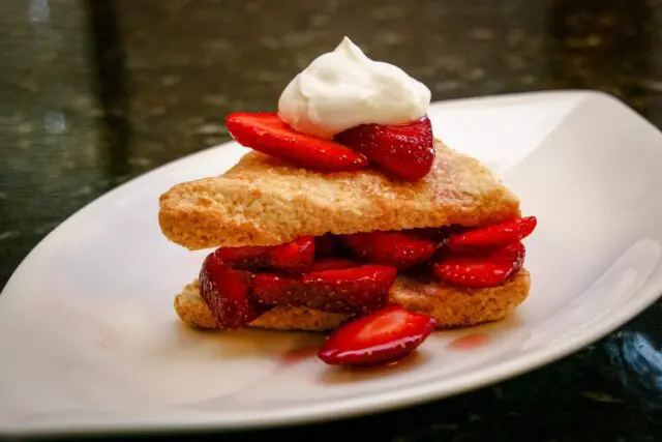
### Width of the dessert on plate please. Report lengths in mm. Answer in a sentence.
For the dessert on plate, the width is 103 millimeters.

### I'd like the real length of the strawberry stack layer, please. Report lengths in mm. Answer in a sentence.
In real life, the strawberry stack layer is about 90 millimeters long.

### What's the 3D distance the bottom scone half at pixel (x=398, y=293) to the strawberry stack layer at pixel (x=358, y=272), in mm? Answer in a sentence.
distance from the bottom scone half at pixel (x=398, y=293) to the strawberry stack layer at pixel (x=358, y=272) is roughly 15 millimeters

### How far away from the viewer does the golden brown crust at pixel (x=329, y=203) sit, in mm? Answer in a sentence.
The camera sees the golden brown crust at pixel (x=329, y=203) at a depth of 355 millimeters.

